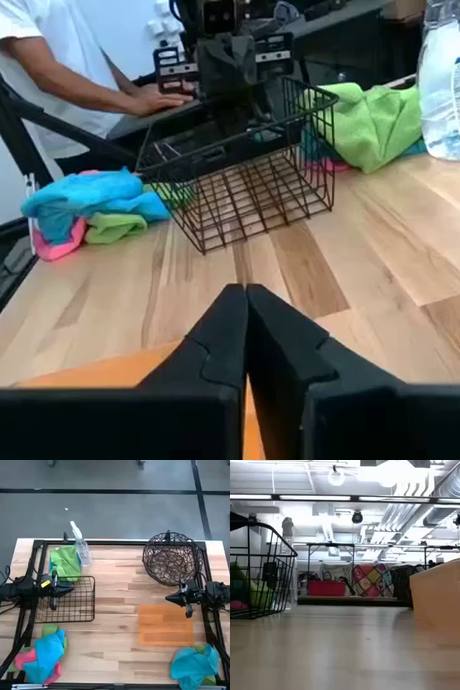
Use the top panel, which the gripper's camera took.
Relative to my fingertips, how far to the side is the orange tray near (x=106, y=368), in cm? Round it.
It's 8 centimeters left.

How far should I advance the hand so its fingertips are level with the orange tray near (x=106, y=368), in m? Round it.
About 0.12 meters, forward only.

